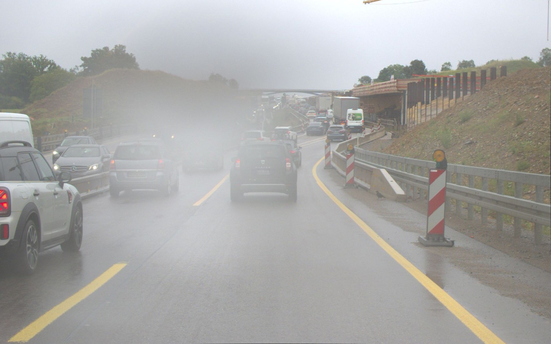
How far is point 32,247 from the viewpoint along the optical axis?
10.7 m

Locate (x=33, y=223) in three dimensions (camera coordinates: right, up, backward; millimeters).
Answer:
(-2713, -613, -11088)

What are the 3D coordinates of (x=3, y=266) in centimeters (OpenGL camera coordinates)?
(-292, -105, -1063)

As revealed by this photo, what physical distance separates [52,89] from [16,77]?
15.8 inches

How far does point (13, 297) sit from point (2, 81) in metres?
2.34

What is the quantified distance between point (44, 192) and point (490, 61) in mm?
7627

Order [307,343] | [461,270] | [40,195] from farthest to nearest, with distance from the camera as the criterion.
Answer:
[461,270], [40,195], [307,343]

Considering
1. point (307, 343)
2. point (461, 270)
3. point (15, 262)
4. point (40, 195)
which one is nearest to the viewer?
point (307, 343)

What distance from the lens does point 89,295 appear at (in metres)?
10.5

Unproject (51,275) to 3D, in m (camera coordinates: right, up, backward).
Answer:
(-2.41, -1.16, -10.65)

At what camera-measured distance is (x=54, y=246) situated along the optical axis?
35.2 ft

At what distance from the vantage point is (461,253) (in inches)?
601

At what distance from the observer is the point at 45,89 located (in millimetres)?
10795

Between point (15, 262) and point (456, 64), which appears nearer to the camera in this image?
point (15, 262)

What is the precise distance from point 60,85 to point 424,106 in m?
6.61

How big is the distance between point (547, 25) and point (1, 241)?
8.74 meters

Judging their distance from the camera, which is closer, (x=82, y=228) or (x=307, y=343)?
(x=307, y=343)

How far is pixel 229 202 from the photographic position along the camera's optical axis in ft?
84.0

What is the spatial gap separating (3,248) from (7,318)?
75 centimetres

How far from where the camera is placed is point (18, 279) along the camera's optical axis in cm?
1071

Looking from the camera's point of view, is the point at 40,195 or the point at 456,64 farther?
the point at 456,64

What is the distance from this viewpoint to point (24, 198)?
1101 centimetres

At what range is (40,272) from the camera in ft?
35.2
